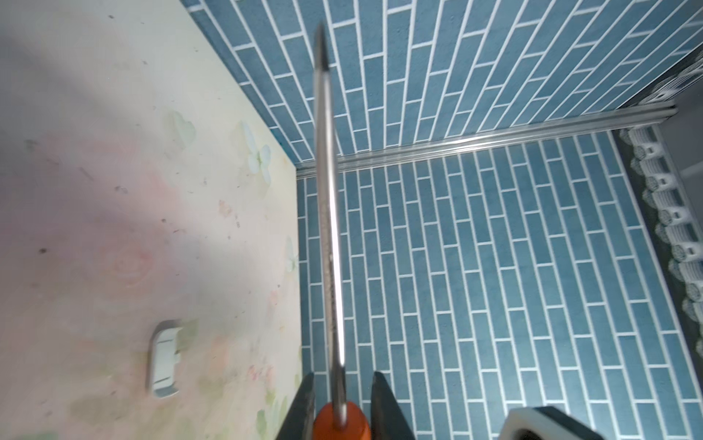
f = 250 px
1. So how far is the spot at (440, 345) from the spot at (262, 264) (centimeters)? No need to be exact. Digits only.
46
2. Please report the distance between the lens and the spot at (610, 352). Measure in centimeters. No need to be exact. Digits only.
54
3. What's the depth of the spot at (440, 345) in this frame (centimeters)? No need to be exact. Digits only.
60
4. What's the spatial distance between the spot at (67, 313) and the spot at (73, 211) (centimeters)? No need to be exact. Digits only.
7
5. In terms of distance from the camera, does the spot at (262, 264) exceed the spot at (54, 65)?
yep
6. distance camera the spot at (73, 211)
Measure in centimeters. No need to be exact. Digits only.
18
7. Is the spot at (67, 313) more distant from the camera than 40 cm?
nope
